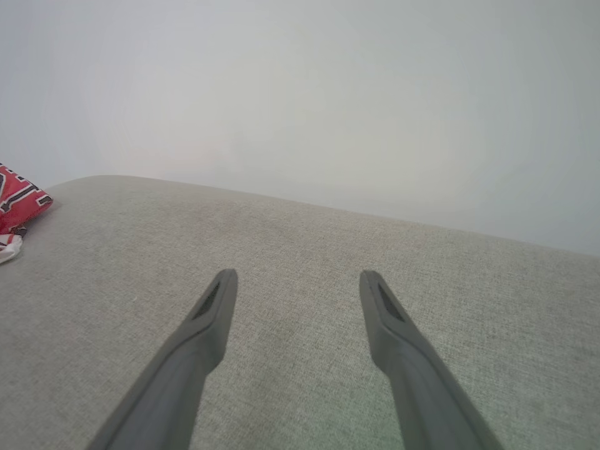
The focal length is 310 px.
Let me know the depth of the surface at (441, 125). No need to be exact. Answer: 36 cm
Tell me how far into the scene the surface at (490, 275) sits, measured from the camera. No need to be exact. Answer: 21 cm
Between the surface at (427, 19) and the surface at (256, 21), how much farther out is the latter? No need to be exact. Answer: 8 cm
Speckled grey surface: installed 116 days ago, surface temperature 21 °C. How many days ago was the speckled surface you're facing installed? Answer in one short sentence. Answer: It was installed 116 days ago.
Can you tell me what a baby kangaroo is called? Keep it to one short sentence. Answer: A baby kangaroo is called a joey.
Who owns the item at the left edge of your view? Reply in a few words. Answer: Can't tell from the photo.
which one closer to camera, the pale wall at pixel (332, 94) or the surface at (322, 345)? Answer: The surface at (322, 345)
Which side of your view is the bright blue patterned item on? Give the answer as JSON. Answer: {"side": "left", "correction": "the patterned item is red with black and white, not bright blue"}
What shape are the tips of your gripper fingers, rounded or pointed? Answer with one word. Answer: Rounded
